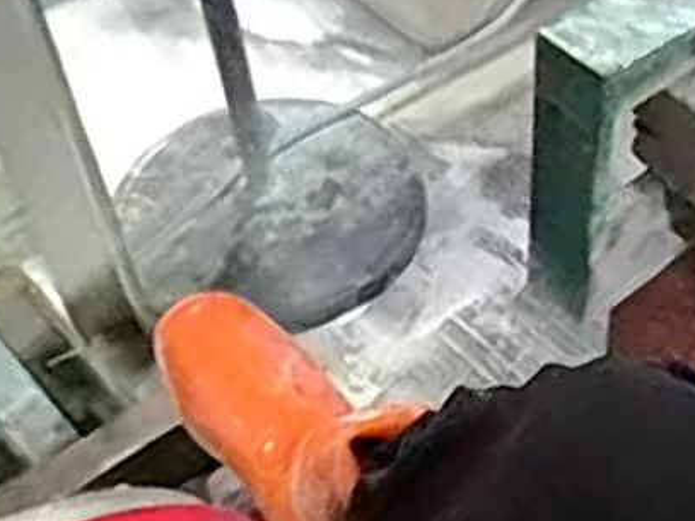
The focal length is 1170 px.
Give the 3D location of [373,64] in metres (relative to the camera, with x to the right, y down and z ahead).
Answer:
(0.044, -0.295, 1.788)

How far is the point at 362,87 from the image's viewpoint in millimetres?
1749

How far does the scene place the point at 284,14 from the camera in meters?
1.86

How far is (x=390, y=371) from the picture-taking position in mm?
1429

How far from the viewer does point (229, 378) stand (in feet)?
2.53

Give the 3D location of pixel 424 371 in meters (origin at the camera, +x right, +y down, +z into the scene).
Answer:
(0.095, 0.132, 1.418)

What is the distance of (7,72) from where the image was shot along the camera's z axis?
0.80m

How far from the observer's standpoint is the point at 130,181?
160.7 cm

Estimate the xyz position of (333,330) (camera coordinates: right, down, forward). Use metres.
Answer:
(-0.011, 0.084, 1.457)

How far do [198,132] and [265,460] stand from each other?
98.0 cm

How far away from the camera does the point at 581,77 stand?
2.294 feet

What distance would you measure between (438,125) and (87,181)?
857 millimetres

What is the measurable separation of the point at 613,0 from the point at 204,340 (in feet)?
1.10

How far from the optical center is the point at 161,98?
2.01m

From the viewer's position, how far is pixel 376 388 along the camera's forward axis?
1.40 meters
